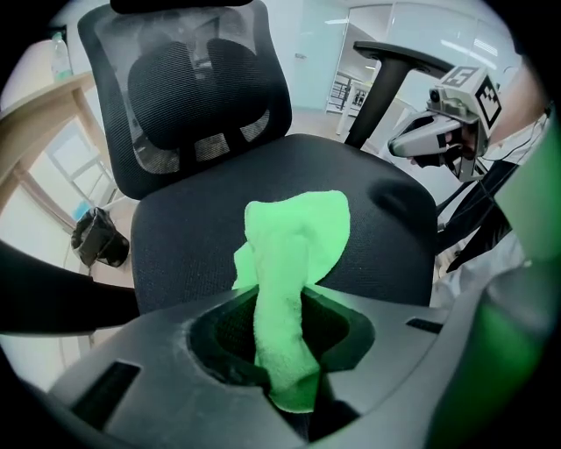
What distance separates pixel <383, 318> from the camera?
42 millimeters.
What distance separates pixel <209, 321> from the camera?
49 millimeters.
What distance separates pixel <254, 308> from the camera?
85 millimeters.
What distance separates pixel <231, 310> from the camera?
61 millimeters.
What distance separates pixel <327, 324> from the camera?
62 millimeters.
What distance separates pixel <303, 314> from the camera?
83 millimeters.
